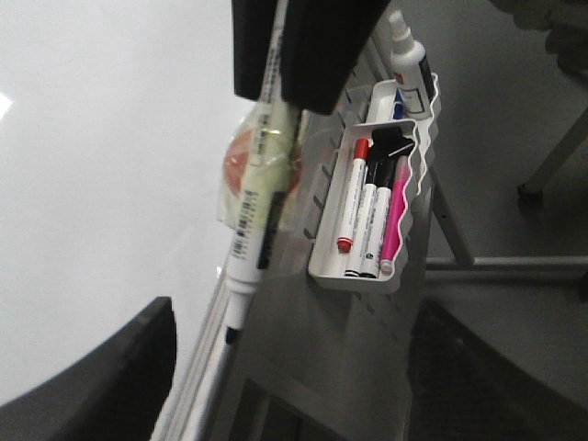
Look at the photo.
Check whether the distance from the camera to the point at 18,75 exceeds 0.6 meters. No.
